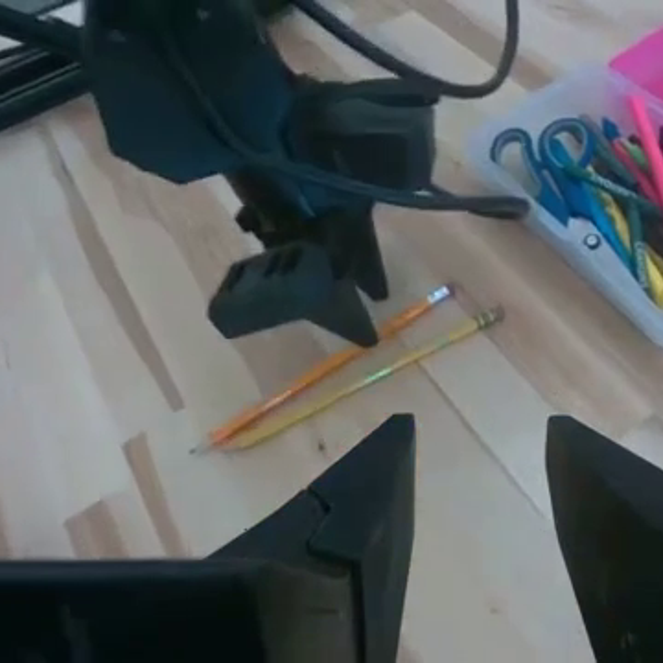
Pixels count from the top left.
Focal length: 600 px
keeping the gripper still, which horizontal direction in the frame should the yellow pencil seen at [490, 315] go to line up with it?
left

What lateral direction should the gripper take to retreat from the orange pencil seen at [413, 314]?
right

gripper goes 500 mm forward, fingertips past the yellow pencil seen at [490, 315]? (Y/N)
Y

